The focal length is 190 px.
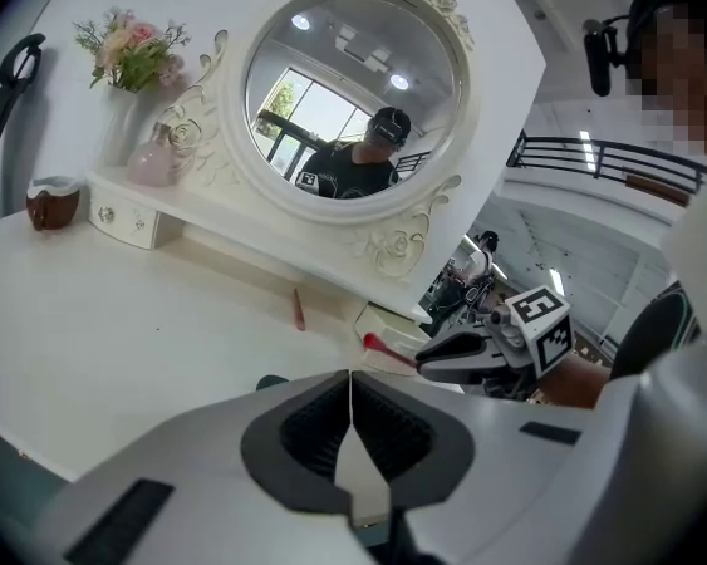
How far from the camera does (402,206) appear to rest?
0.391 metres

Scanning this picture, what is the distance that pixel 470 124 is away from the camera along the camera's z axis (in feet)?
1.071

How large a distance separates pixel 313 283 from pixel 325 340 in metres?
0.163

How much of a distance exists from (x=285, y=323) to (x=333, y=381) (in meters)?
0.217

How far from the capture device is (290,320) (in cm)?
30.0

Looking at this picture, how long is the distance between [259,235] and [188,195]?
18.2 cm

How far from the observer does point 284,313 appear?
1.008 feet

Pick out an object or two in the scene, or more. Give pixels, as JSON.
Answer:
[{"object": "mirror", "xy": [349, 89]}]

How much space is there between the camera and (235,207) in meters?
0.320

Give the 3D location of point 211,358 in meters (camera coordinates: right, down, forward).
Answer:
(-0.151, 0.083, 0.166)

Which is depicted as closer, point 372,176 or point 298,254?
point 298,254

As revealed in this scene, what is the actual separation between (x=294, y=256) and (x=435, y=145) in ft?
1.380

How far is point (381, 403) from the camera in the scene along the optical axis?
7.8 cm

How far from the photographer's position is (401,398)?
0.074 meters

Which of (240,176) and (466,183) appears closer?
(240,176)

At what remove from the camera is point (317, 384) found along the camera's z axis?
0.088 meters

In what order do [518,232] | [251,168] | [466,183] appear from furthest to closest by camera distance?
[518,232], [466,183], [251,168]

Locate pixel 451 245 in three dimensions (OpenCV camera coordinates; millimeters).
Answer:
(296, -110, 531)
